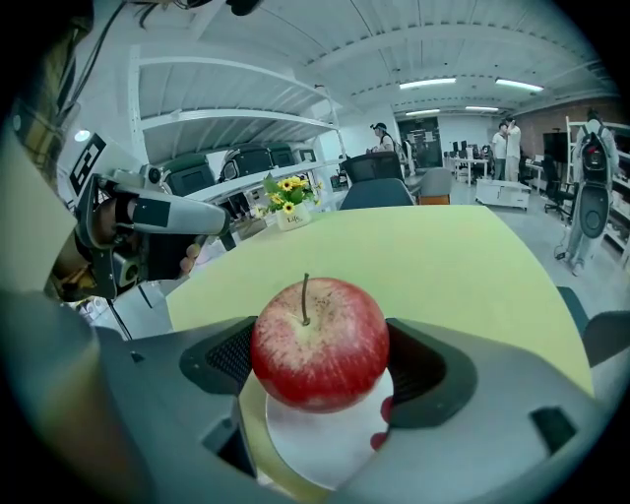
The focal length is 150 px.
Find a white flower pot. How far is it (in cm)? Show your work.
Position in the image: (300, 218)
Edge pixels: (278, 222), (308, 212)
Size in the image = √((308 - 278)² + (222 - 212)²) = 32 px
True size ≈ 11.1 cm
Depth = focal length · true size / size in the image = 150 · 11.1 / 32 = 52.0 cm
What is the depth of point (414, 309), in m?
0.156
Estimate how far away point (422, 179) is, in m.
1.146
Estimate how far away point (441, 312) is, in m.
0.139
